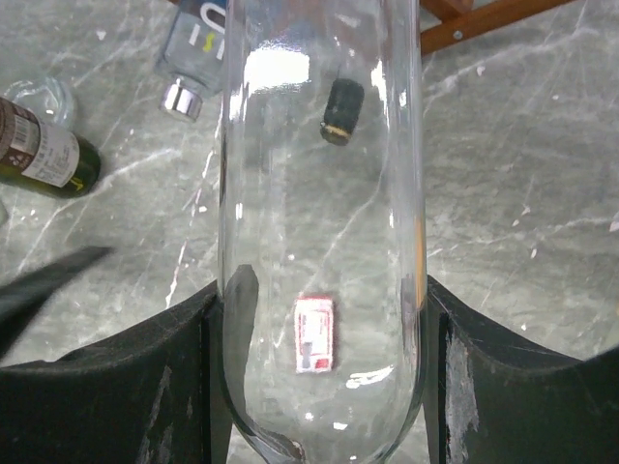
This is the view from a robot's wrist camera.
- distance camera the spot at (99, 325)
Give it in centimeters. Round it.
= 46
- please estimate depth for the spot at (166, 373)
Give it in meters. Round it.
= 0.08
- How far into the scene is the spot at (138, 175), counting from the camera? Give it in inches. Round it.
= 19
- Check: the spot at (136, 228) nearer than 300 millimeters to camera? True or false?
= false
